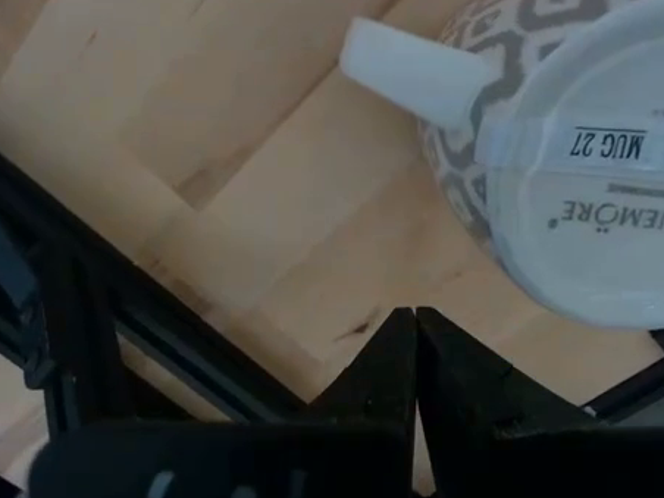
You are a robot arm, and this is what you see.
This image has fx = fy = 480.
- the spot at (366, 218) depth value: 8 inches
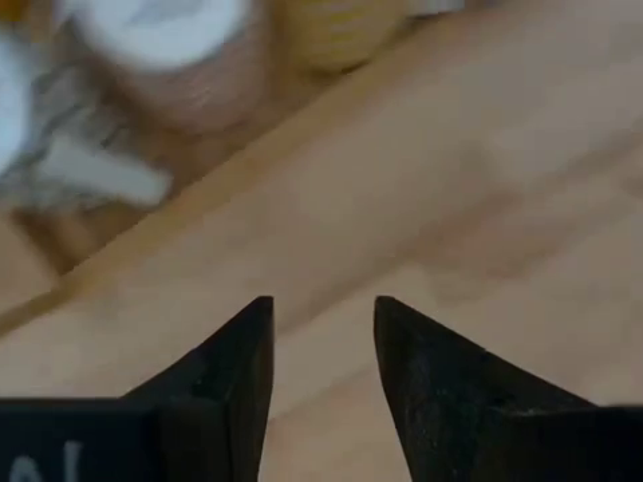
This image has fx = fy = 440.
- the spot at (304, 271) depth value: 11 inches
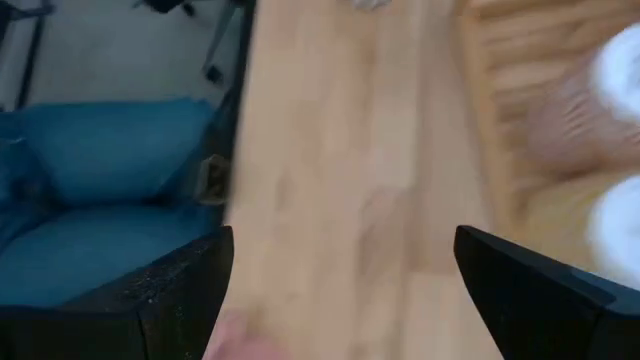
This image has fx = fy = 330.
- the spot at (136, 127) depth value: 22 inches
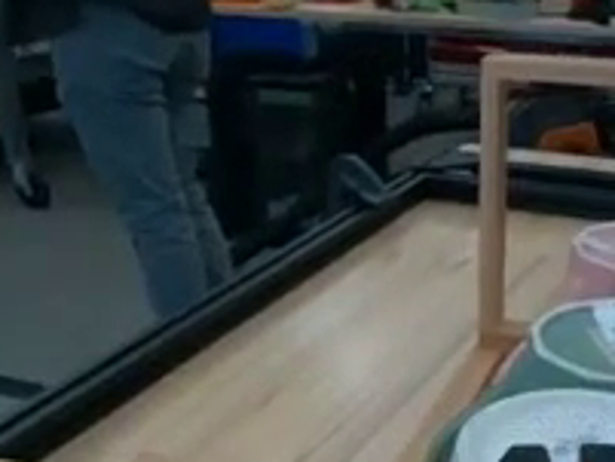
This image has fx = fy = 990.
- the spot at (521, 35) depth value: 104 inches
